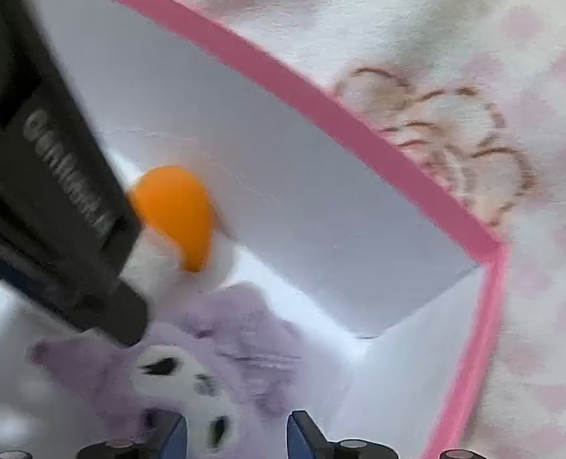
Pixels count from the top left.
> Check: pixel [540, 157] nearer than 9 cm to camera?
No
> Check: pixel [25, 382] nearer than 40 cm to camera?
Yes
> Check: pixel [194, 100] nearer than 20 cm to camera?
No
> Check: pixel [419, 167] nearer than 13 cm to camera?
No
> Check: pixel [334, 186] nearer than 42 cm to camera?
Yes
> Check: pixel [330, 312] nearer than 56 cm to camera?
Yes
> From where this photo was taken, how far away is pixel [437, 220]? A rough figure will do.
It's about 21 cm away.
